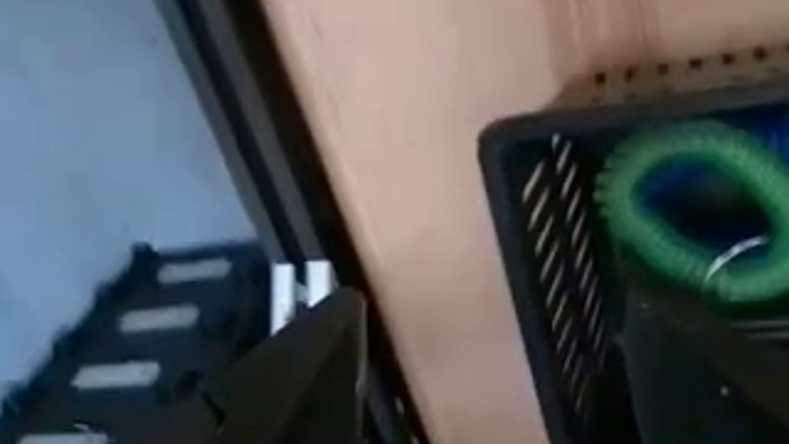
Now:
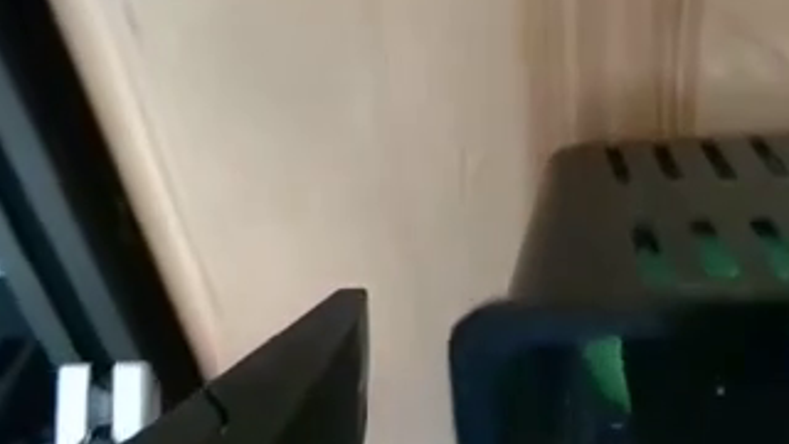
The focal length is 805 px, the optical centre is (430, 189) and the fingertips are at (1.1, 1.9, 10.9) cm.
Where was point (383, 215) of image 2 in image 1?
[472, 144]
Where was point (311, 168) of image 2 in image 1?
[425, 116]
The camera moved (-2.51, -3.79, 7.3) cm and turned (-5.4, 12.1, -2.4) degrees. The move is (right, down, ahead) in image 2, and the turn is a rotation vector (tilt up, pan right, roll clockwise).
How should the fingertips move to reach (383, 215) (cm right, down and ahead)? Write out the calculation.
Match in image 1: (472, 144)
Lens distortion: small
With the camera's turn undone = (472, 144) rotated by (5.4, -12.1, 2.4) degrees = (304, 64)
Parallax in y = 64 - 215 = -151 px
Pixels from centre = 64 - 189 = -125 px
Depth = (focal length * move down - pixels from centre * move ahead) / parallax = (805 * (-3.79) - (-125) * 7.3) / (-151) = (-3050.95 - (-912.5)) / (-151) = -2138.45 / (-151) = 14.2 cm
Right of the camera = (x - centre x) * depth / focal length = (383 - 430) * 14.2 / 805 = -0.8 cm
Down from the camera = (y - centre y) * depth / focal length = (215 - 189) * 14.2 / 805 = 0.5 cm
Offset = (right, down, depth) - fingertips = (-0.8, 0.5, 14.2) - (1.1, 1.9, 10.9) = (-1.9, -1.4, 3.3) cm
Is that point where the fingertips would close? no
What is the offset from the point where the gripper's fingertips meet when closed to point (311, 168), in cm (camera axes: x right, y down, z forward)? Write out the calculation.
Match in image 1: (425, 116)
Lens distortion: small
With the camera's turn undone = (425, 116) rotated by (5.4, -12.1, 2.4) degrees = (256, 32)
Parallax in y = 32 - 168 = -136 px
Pixels from centre = 32 - 189 = -157 px
Depth = (focal length * move down - pixels from centre * move ahead) / parallax = (805 * (-3.79) - (-157) * 7.3) / (-136) = (-3050.95 - (-1146.1)) / (-136) = -1904.85 / (-136) = 14.0 cm
Right of the camera = (x - centre x) * depth / focal length = (311 - 430) * 14.0 / 805 = -2.1 cm
Down from the camera = (y - centre y) * depth / focal length = (168 - 189) * 14.0 / 805 = -0.4 cm
Offset = (right, down, depth) - fingertips = (-2.1, -0.4, 14.0) - (1.1, 1.9, 10.9) = (-3.2, -2.3, 3.1) cm
Is that point where the fingertips would close? no
